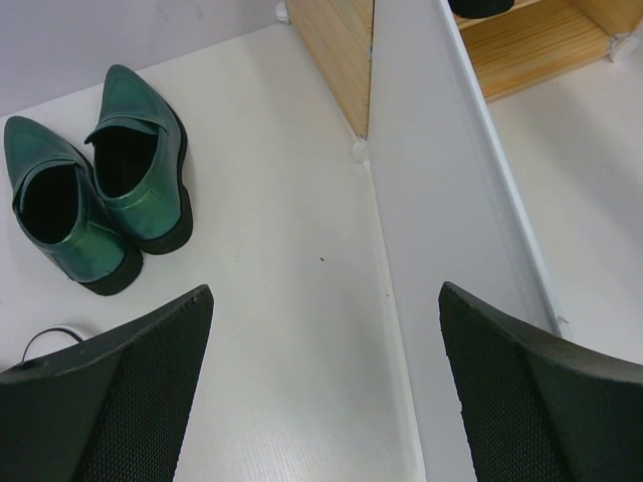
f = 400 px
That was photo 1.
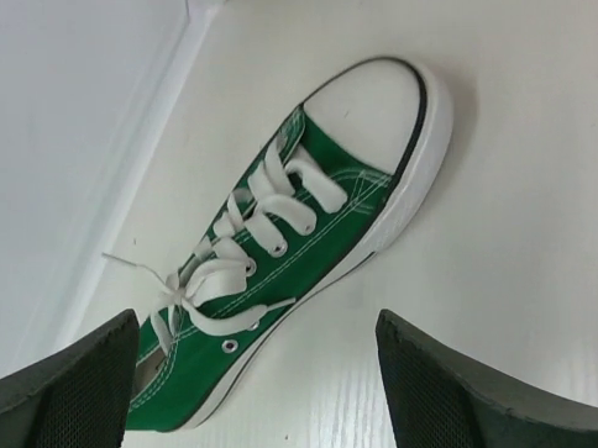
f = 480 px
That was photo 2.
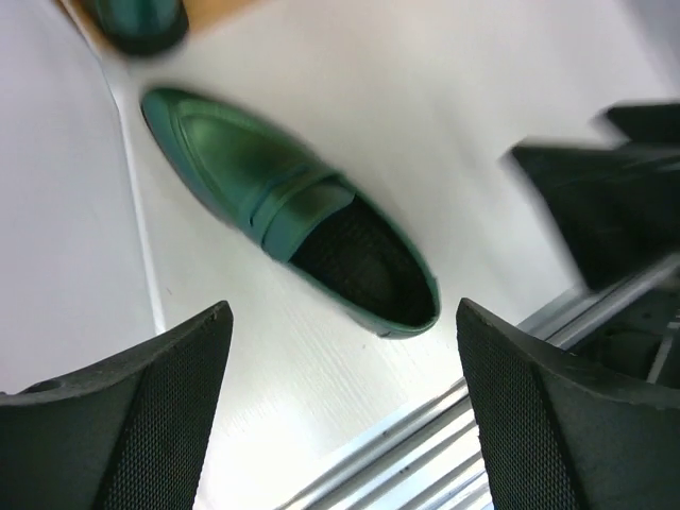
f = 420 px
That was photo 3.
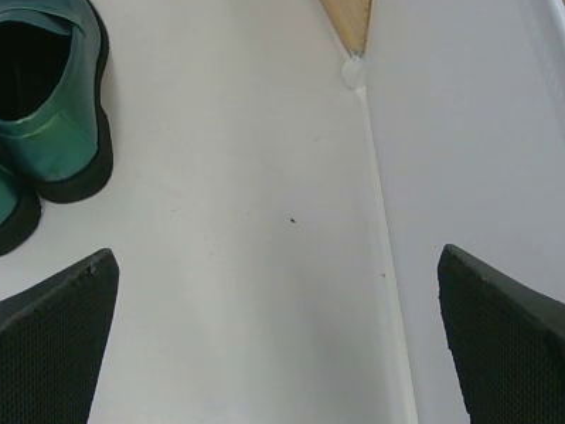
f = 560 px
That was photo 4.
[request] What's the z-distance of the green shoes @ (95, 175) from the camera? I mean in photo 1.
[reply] 42.7 centimetres
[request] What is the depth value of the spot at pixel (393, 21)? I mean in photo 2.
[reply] 29.1 centimetres
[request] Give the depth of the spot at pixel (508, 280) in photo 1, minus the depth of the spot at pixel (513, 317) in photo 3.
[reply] -28.7 centimetres
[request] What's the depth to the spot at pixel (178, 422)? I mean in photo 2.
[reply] 26.4 centimetres
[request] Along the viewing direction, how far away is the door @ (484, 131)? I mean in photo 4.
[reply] 21.9 centimetres
